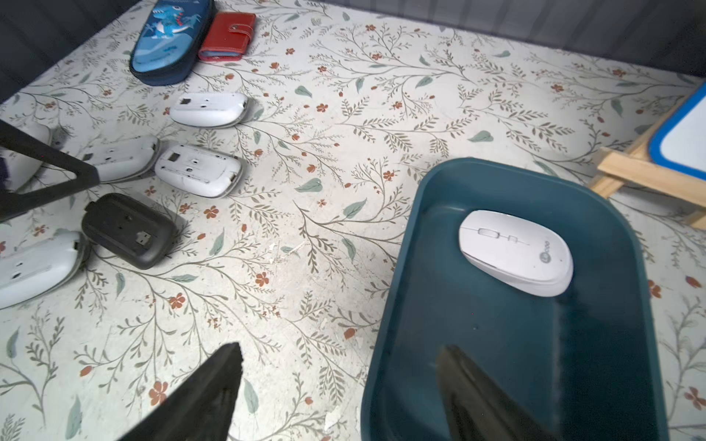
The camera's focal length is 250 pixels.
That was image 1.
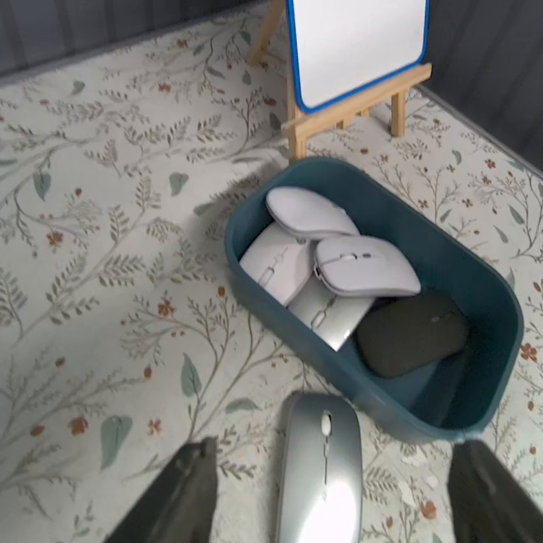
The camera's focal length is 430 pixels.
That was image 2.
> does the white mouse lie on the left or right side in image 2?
right
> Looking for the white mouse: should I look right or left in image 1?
right
